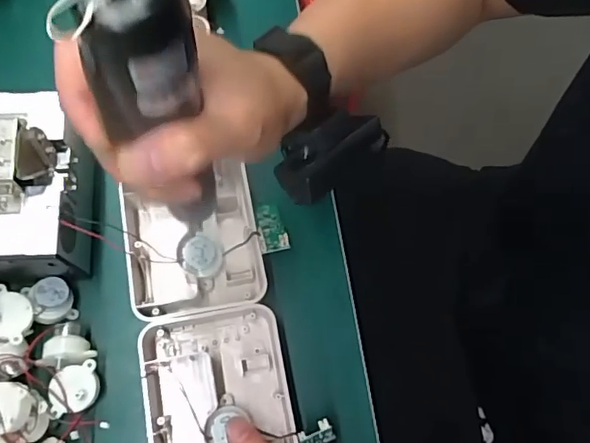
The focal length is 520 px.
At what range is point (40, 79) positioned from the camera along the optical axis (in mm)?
525

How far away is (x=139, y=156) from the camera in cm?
21.2

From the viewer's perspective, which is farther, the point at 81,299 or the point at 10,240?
the point at 81,299

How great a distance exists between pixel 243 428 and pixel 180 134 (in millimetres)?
225

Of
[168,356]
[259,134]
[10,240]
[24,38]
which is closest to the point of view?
[259,134]

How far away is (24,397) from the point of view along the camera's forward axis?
0.333 m

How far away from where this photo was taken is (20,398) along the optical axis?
33.4cm

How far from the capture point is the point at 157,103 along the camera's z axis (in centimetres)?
19.9

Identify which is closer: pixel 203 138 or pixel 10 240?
pixel 203 138

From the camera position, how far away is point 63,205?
0.359 meters

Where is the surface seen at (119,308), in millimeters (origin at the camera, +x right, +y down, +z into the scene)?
(-140, 69, 411)

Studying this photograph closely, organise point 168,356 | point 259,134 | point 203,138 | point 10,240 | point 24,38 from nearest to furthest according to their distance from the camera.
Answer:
point 203,138 → point 259,134 → point 10,240 → point 168,356 → point 24,38

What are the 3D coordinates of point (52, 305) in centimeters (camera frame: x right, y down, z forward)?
(-17.9, 6.2, 37.9)

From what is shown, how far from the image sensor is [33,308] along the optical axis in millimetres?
375

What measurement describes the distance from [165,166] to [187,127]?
19 millimetres

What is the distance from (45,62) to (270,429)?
0.413 meters

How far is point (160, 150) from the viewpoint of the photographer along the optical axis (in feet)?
0.691

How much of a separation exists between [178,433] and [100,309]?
0.140 meters

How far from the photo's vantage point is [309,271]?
426 mm

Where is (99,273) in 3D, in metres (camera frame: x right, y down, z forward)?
(-0.157, 0.041, 0.412)

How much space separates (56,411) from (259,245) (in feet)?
0.608

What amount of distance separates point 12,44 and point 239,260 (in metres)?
0.317

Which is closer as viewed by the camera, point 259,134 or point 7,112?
point 259,134
